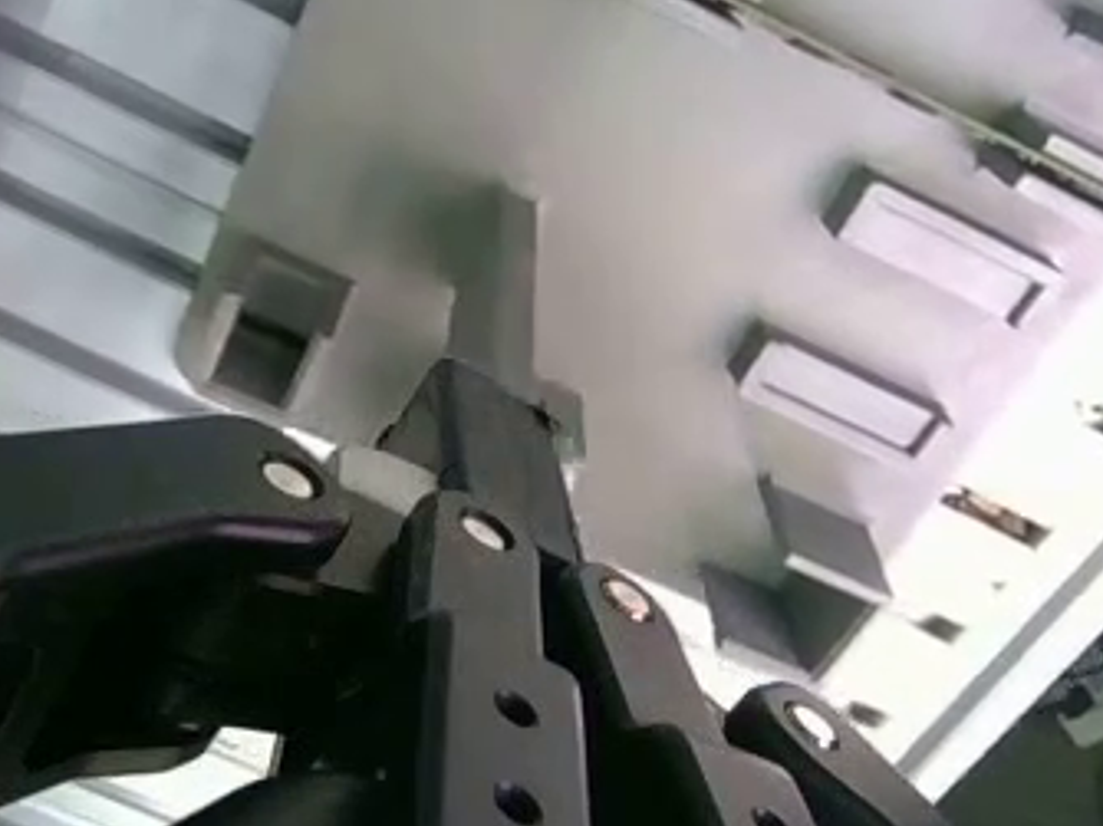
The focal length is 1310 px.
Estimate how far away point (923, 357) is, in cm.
35.2
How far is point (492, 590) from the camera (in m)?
0.113
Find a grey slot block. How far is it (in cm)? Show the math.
Pixel: (910, 235)
Opposite edges: (838, 197), (1042, 299)
Span in the image = √((1042 - 838)² + (299 - 197)²) = 228 px
Real span ≈ 5.9 cm
Distance = focal length × real span / span in the image = 1310 × 5.9 / 228 = 33.9 cm
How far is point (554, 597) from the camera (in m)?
0.130
